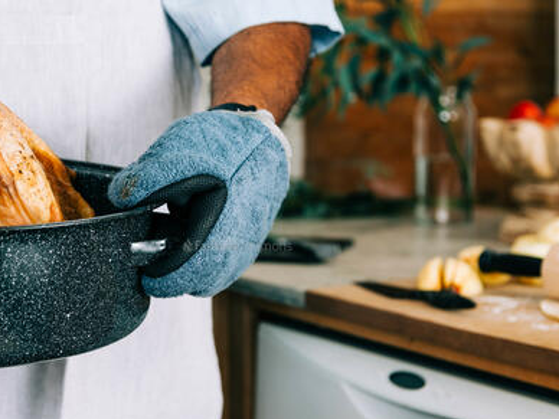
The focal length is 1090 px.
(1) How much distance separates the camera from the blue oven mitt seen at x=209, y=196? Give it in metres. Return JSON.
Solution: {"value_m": 1.023}
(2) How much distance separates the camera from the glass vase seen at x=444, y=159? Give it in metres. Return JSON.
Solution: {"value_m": 2.295}
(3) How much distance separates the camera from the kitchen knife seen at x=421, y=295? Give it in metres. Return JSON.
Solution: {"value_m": 1.492}
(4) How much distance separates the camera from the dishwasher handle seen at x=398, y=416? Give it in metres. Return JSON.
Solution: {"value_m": 1.506}
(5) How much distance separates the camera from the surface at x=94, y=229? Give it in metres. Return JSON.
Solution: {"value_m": 0.966}
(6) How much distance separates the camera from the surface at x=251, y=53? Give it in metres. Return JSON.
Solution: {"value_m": 1.266}
